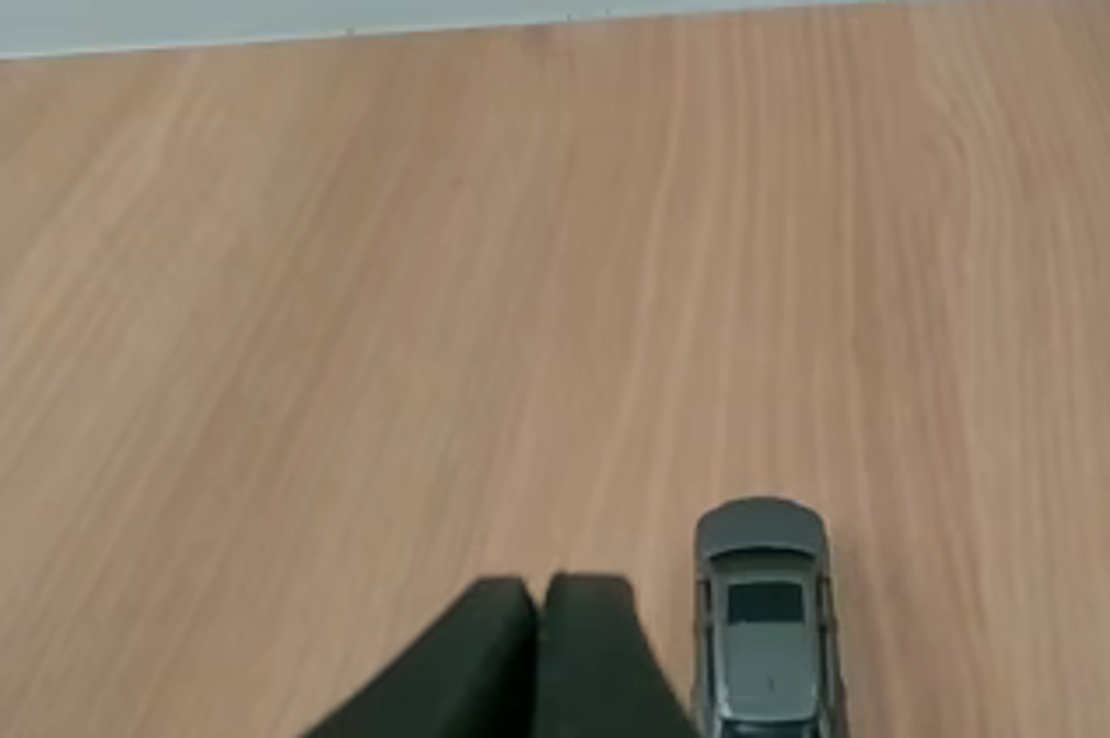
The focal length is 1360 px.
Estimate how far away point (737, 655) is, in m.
0.23
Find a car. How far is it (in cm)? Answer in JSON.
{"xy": [772, 687], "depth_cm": 22.9}
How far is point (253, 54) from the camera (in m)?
0.49
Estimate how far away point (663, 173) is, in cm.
40.0
